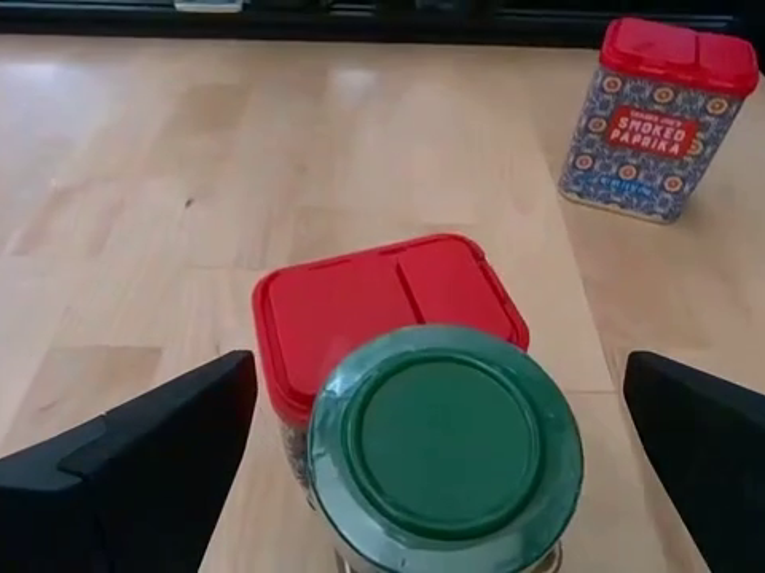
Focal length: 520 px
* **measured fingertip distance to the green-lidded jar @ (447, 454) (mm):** 32
